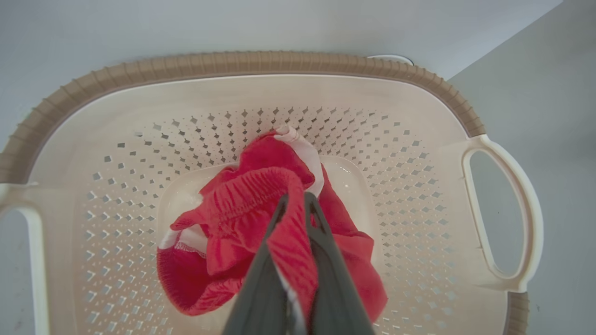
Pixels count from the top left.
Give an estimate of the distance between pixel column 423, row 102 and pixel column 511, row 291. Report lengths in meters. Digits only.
0.141
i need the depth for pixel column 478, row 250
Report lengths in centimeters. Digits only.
16.0
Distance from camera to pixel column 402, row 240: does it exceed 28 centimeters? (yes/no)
no
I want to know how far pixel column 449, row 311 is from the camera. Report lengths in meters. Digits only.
0.171
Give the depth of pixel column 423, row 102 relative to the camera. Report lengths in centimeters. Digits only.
17.3
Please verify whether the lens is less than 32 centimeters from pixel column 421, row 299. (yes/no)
yes
